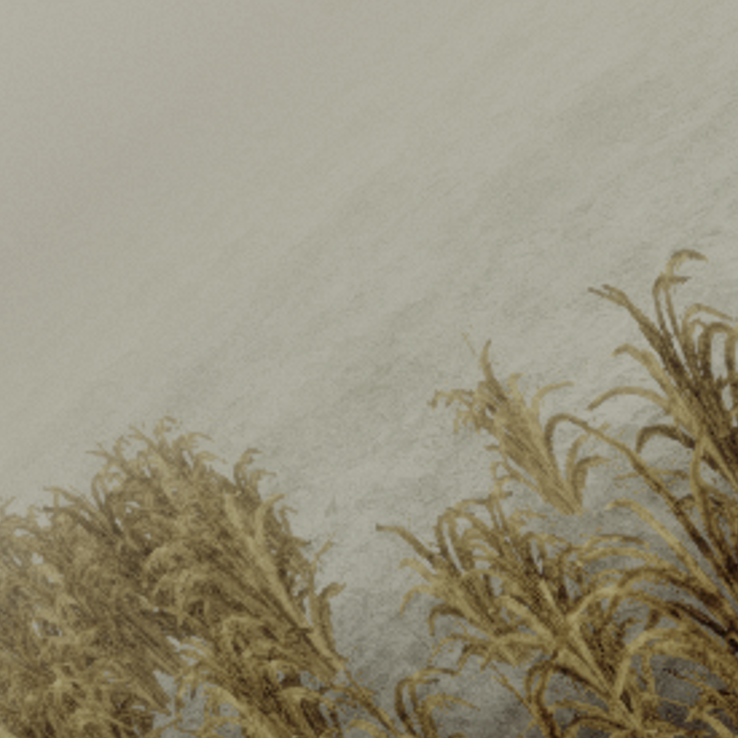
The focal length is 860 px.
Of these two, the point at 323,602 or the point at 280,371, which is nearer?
the point at 323,602

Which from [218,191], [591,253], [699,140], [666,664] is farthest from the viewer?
[218,191]

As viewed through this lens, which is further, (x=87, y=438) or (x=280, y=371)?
(x=87, y=438)

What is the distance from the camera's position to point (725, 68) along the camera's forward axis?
455 inches

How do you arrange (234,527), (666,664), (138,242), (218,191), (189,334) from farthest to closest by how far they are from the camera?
(138,242), (218,191), (189,334), (234,527), (666,664)

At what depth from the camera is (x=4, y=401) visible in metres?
26.9

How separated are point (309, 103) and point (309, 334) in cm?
2481

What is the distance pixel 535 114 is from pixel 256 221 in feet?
32.7

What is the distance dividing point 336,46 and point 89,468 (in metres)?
34.2

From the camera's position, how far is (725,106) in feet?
34.9

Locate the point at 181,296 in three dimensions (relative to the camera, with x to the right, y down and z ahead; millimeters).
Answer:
(-4804, -1779, 21379)

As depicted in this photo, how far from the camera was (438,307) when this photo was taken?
1085 centimetres

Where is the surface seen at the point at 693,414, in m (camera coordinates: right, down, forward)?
(1.53, 0.26, 4.63)

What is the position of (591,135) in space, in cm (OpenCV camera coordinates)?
(273, -295, 1247)

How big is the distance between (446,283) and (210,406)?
4025mm

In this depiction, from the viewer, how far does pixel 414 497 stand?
25.3ft

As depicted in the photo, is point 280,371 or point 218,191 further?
point 218,191

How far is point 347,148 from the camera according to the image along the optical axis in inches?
905

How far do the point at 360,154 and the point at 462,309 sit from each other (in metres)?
11.7

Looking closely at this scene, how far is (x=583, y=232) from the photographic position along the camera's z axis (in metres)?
10.2

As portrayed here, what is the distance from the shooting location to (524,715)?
5.08 m

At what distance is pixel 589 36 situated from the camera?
655 inches
